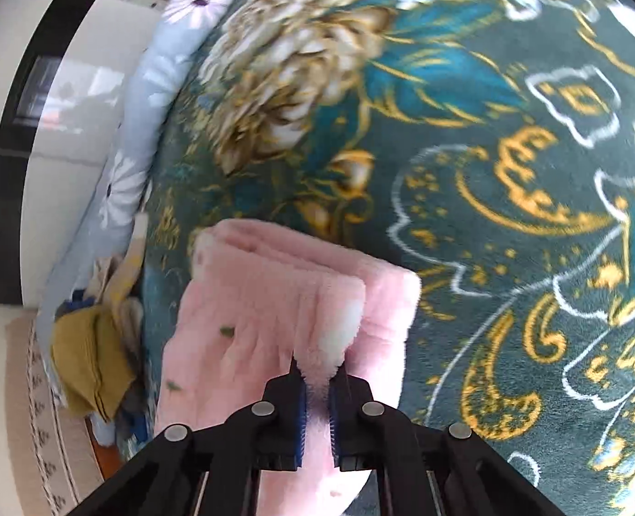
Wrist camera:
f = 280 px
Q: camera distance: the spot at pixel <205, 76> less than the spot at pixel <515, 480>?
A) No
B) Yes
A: A
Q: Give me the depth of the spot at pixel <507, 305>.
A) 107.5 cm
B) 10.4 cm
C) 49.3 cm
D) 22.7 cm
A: B
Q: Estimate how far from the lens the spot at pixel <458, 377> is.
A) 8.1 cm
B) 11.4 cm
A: B
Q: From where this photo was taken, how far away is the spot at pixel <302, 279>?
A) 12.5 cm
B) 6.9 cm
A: A
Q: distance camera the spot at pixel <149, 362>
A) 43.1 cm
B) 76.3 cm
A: A
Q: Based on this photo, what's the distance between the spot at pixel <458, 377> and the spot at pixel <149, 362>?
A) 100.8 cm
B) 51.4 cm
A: B
